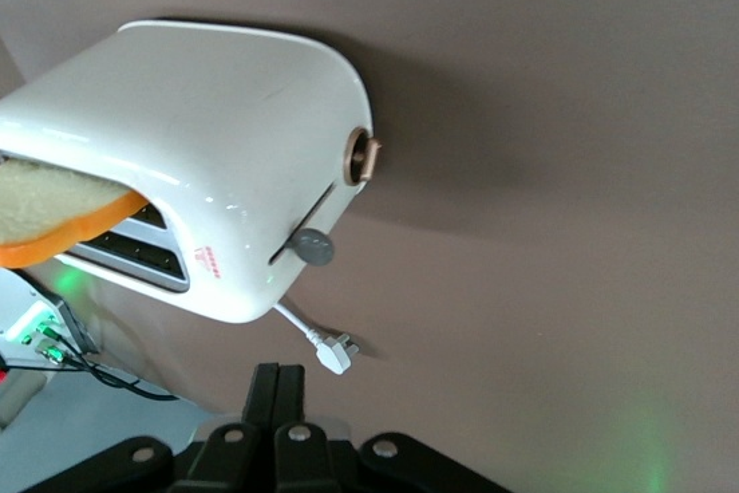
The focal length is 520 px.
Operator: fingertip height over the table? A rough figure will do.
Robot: 23 cm
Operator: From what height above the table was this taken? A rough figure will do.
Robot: 30 cm
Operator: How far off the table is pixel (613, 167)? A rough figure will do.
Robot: 0 cm
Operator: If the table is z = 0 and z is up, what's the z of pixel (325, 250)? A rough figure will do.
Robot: 13 cm
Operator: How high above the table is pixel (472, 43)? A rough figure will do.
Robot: 0 cm
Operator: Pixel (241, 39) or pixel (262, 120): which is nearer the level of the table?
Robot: pixel (241, 39)
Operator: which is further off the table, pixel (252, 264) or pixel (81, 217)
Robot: pixel (81, 217)
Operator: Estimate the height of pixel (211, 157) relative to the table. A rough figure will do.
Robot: 14 cm
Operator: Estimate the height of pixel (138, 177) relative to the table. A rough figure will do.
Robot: 16 cm
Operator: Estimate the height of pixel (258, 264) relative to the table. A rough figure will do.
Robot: 15 cm
